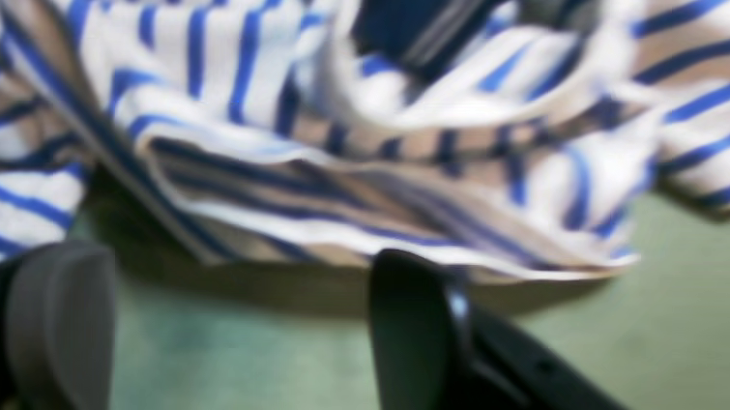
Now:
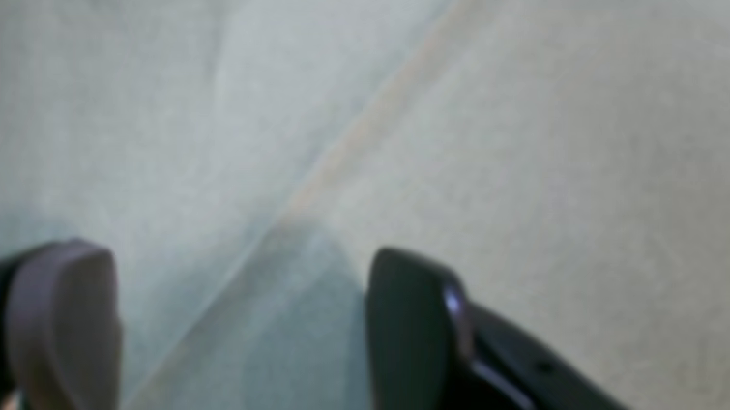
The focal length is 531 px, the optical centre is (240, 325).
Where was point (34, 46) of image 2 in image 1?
out of view
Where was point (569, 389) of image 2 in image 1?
on the gripper
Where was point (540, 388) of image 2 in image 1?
on the gripper
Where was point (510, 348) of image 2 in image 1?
on the gripper
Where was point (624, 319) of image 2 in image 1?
out of view
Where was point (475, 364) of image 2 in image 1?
on the gripper
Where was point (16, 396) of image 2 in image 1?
on the gripper
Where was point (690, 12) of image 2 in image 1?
out of view
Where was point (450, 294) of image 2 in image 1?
on the gripper
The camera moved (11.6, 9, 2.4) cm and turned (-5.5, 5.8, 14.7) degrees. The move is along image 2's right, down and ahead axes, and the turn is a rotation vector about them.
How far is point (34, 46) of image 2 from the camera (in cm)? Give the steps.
Same point in image 1: out of view, so can't triangulate
Depth by eye ≈ 14.7 cm
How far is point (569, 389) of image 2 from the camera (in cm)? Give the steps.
Same point in image 1: it moves with the camera, so can't triangulate
Depth by eye ≈ 6.8 cm
